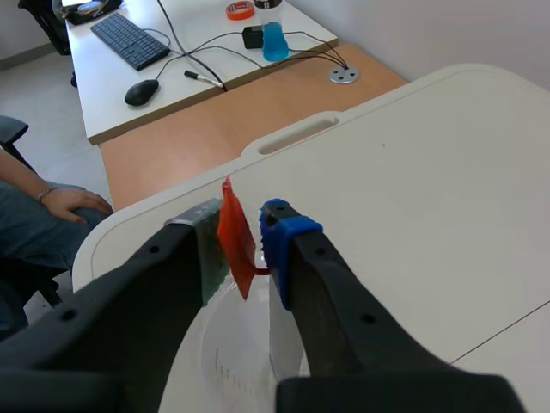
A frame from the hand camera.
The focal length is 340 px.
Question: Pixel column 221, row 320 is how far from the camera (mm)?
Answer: In this image, the depth of pixel column 221, row 320 is roughly 195 millimeters.

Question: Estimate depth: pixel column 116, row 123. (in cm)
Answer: Seen from the camera, pixel column 116, row 123 lies at a depth of 80.9 centimeters.

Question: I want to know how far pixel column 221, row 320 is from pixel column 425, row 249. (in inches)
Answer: The straight-line distance between pixel column 221, row 320 and pixel column 425, row 249 is 7.3 inches.

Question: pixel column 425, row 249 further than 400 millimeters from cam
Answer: no

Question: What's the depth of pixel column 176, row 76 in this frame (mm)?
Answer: The estimated depth of pixel column 176, row 76 from the camera is 899 millimeters.

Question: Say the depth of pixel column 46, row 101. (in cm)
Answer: The distance from the camera to pixel column 46, row 101 is 223.4 centimeters.

